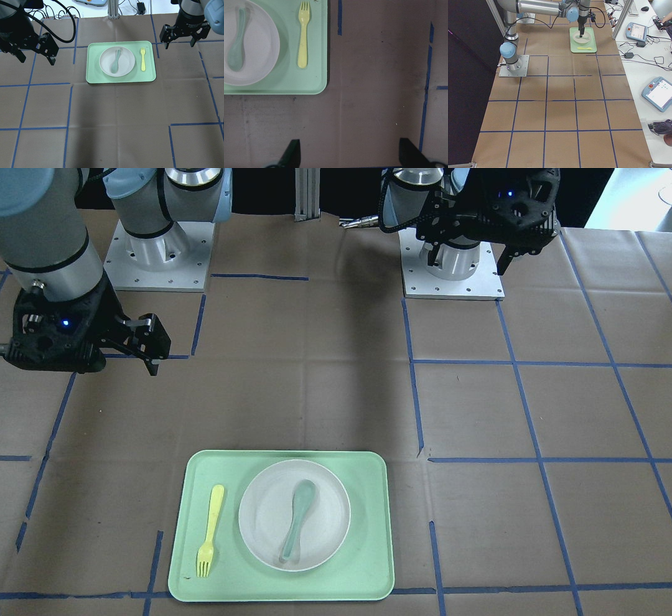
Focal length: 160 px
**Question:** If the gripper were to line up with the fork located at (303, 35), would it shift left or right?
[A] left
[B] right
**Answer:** A

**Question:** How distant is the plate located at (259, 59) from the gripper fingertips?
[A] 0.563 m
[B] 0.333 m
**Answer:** B

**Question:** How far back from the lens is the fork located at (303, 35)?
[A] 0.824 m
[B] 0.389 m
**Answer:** B

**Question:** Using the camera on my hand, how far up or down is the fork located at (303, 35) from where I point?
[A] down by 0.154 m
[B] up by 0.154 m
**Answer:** B

